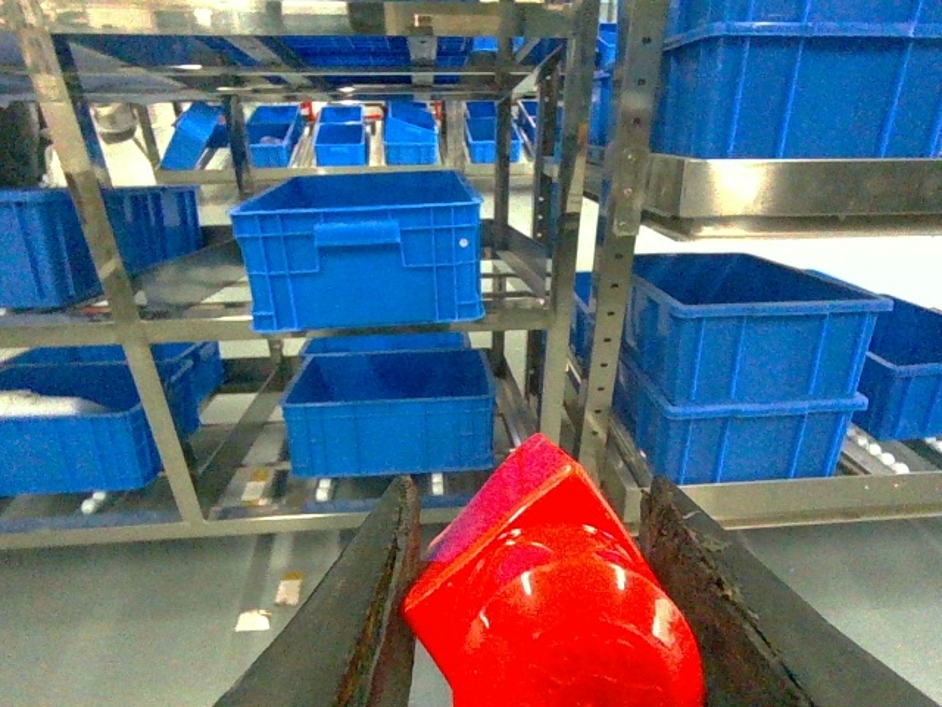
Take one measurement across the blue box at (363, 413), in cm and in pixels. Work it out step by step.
Physical size ≈ 40.7 cm
Edges: (285, 417), (493, 409)
Size in pixels = sqrt((493 - 285)^2 + (417 - 409)^2) = 208 px
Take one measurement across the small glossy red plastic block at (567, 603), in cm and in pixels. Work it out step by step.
Physical size ≈ 2.8 cm
Edges: (449, 681), (641, 555)
Size in pixels = sqrt((641 - 449)^2 + (681 - 555)^2) = 230 px
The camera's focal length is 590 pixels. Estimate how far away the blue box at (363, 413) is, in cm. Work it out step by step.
Depth = focal length * physical size / size in pixels = 590 * 40.7 / 208 = 115.4 cm
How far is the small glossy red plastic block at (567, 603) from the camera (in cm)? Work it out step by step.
Depth = focal length * physical size / size in pixels = 590 * 2.8 / 230 = 7.2 cm
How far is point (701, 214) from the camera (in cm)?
77.9
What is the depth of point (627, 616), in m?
0.067
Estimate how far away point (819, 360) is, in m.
0.988
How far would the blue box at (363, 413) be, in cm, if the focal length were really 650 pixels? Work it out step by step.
Depth = focal length * physical size / size in pixels = 650 * 40.7 / 208 = 127.2 cm
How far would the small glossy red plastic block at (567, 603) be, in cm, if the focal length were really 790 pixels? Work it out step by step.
Depth = focal length * physical size / size in pixels = 790 * 2.8 / 230 = 9.6 cm
